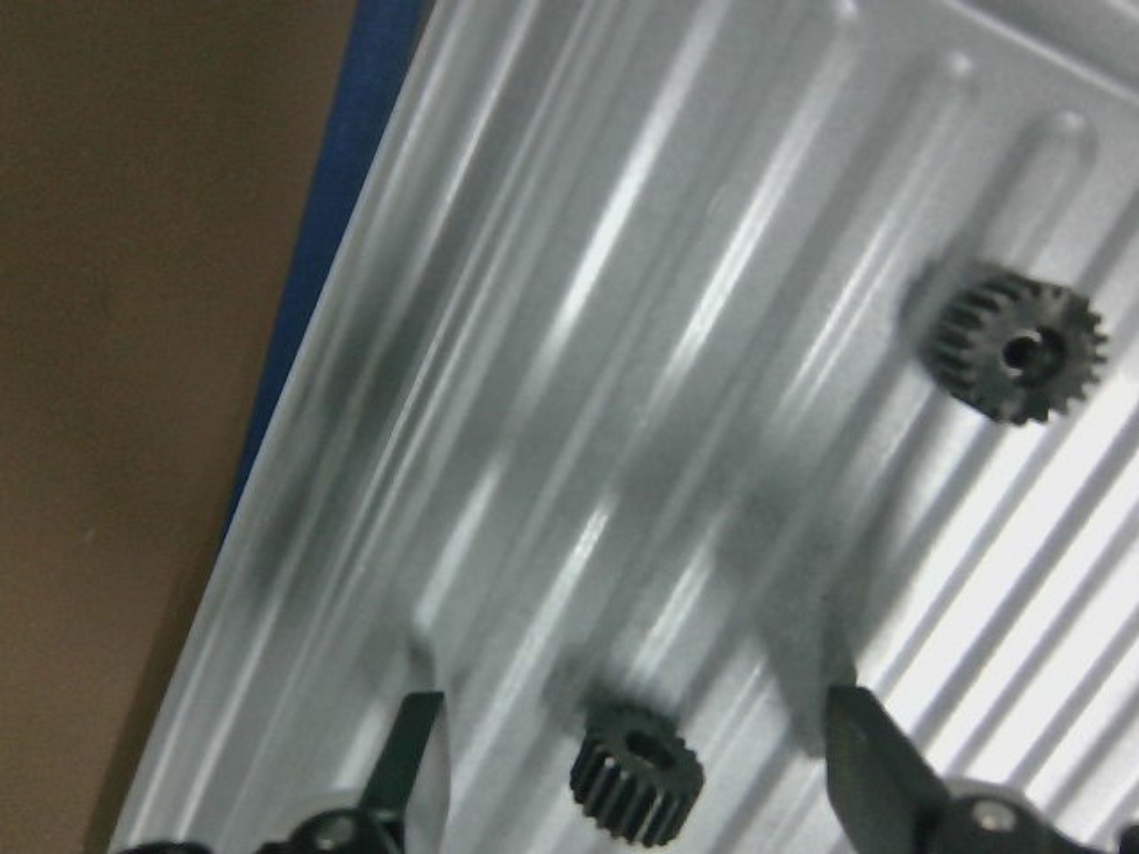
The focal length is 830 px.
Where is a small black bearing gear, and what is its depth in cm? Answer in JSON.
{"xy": [634, 778], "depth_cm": 13.5}
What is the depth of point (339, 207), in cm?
13.3
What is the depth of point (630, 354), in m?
0.135
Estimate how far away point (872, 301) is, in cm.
13.0
